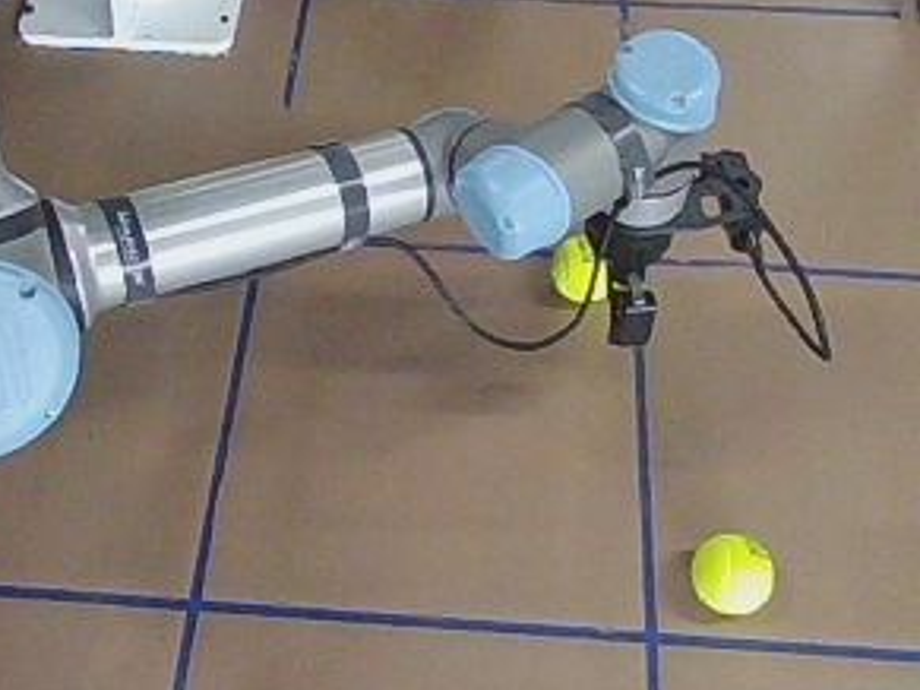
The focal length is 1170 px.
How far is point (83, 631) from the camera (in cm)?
100.8
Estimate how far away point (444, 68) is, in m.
1.395
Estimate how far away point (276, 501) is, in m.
1.079
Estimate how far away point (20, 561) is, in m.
1.042
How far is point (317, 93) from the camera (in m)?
1.373
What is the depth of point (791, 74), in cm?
139.6
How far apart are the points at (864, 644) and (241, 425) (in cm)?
59.1
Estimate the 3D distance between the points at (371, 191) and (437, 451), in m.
0.340
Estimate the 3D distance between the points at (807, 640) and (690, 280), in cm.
38.4
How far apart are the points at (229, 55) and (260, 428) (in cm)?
51.0
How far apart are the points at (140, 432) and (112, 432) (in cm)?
2.8
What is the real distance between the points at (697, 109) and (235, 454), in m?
0.558
